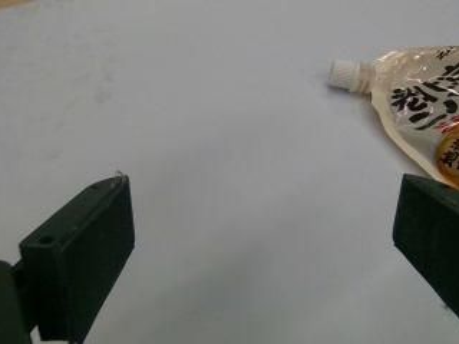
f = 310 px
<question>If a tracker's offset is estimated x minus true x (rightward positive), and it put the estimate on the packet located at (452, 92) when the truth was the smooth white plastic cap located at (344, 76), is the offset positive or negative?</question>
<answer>positive</answer>
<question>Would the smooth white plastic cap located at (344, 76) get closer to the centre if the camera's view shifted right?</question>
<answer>yes</answer>
